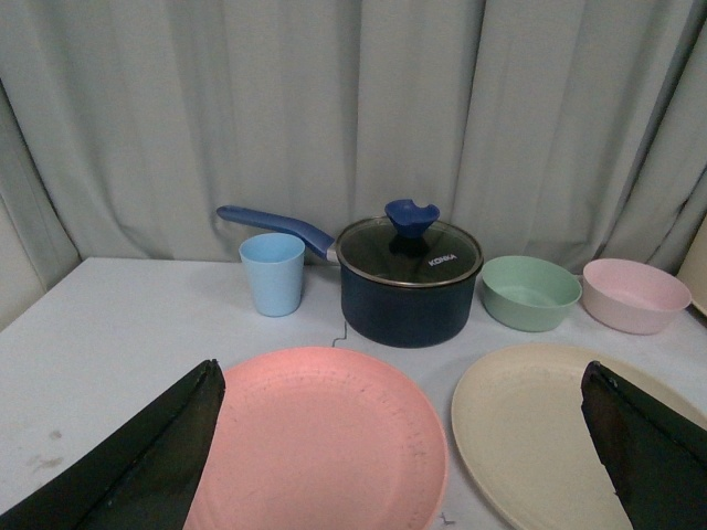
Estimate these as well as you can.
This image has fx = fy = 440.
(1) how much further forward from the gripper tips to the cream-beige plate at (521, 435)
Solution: Around 18.9 centimeters.
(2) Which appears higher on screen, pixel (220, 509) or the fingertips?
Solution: The fingertips.
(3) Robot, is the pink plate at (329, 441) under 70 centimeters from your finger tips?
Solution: Yes.
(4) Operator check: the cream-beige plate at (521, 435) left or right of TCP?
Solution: Right.
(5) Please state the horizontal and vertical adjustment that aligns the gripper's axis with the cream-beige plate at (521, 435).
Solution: 14.3 centimeters right and 25.5 centimeters down.
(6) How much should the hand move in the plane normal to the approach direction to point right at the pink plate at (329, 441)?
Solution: 3.0 centimeters left and 25.8 centimeters down.
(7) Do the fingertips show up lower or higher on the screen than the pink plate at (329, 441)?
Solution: Higher.
